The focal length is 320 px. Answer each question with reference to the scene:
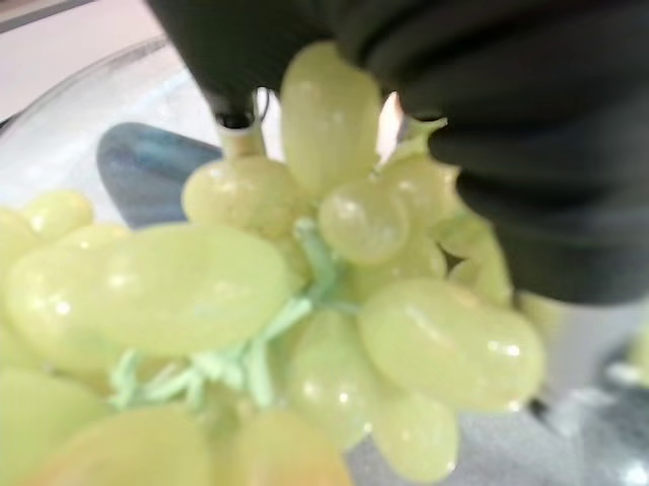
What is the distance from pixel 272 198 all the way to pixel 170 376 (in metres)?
0.062

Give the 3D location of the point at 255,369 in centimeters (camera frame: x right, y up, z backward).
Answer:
(-2.3, -3.2, -9.6)

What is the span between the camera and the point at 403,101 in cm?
6.7

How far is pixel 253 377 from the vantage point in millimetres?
95

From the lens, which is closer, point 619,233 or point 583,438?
point 619,233

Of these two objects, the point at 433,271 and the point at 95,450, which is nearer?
the point at 95,450

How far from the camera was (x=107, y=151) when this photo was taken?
0.925 ft

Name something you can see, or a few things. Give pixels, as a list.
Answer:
- grapes [305,303]

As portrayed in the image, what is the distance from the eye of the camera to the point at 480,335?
0.262 feet

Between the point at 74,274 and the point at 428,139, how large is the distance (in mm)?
94

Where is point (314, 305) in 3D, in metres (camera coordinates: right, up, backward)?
(-0.005, -0.014, -0.103)

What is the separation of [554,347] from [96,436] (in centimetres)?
12.0

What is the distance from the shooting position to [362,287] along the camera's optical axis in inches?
4.10

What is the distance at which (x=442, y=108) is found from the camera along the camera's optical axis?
0.062m

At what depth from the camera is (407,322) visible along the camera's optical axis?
8.7 cm

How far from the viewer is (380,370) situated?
9.7cm

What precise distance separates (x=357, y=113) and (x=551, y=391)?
0.101 meters

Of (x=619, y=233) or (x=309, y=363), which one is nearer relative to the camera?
(x=619, y=233)
